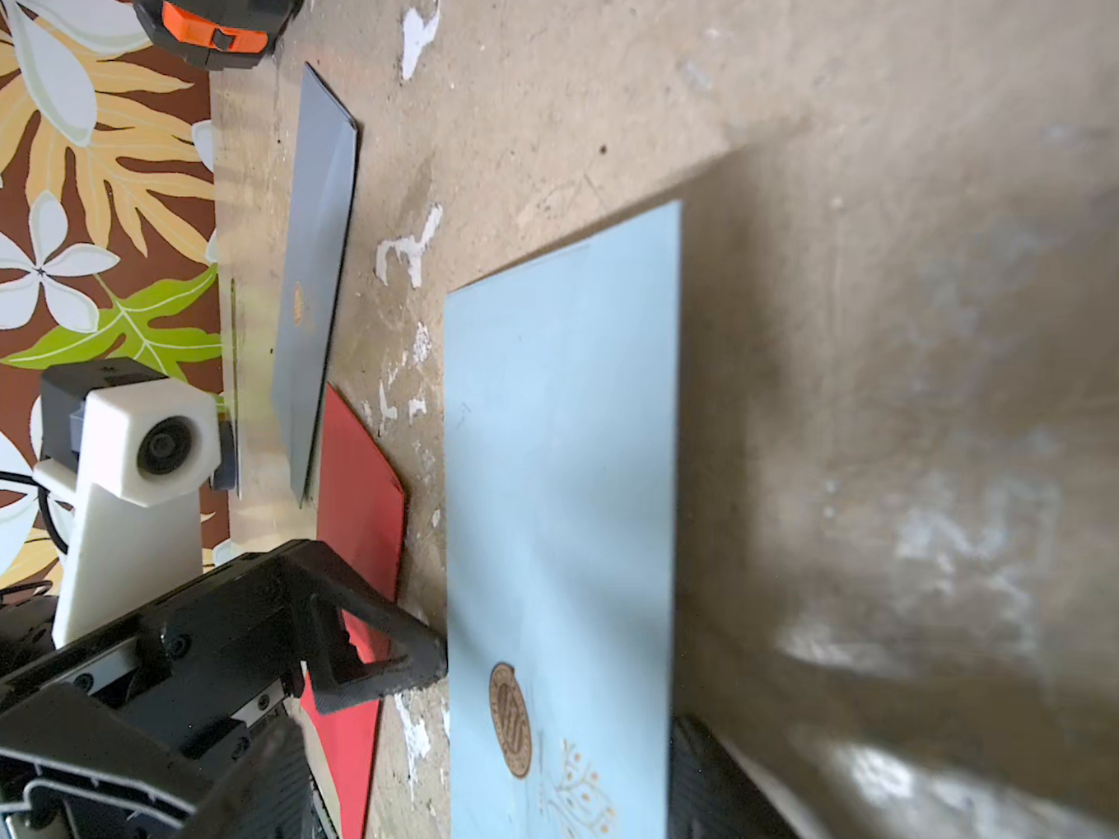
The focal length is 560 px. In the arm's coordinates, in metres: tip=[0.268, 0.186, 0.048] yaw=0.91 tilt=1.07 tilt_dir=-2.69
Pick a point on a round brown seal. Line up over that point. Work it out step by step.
Round brown seal: at (508, 709)
Going straight down, the gripper lands at: (622, 696)
Offset right in the image ≈ -0.045 m
Offset up in the image ≈ -0.025 m
Image right, in the arm's axes = (cos(yaw), sin(yaw)) = (cos(0.91), sin(0.91)) = (0.614, 0.790)
Image up, in the arm's axes = (-sin(yaw), cos(yaw)) = (-0.790, 0.614)
Move = offset right · image right + offset up · image up = -0.045 · (0.614, 0.790) + (-0.025) · (-0.790, 0.614) = (-0.008, -0.051) m
Goal = tip + move = (0.268, 0.186) + (-0.008, -0.051) = (0.260, 0.135) m
Distance to move = √((-0.008)² + (-0.051)²) = 0.052 m
Lined up before moving (within 0.02 m)? 0.052 ≥ 0.02, so no
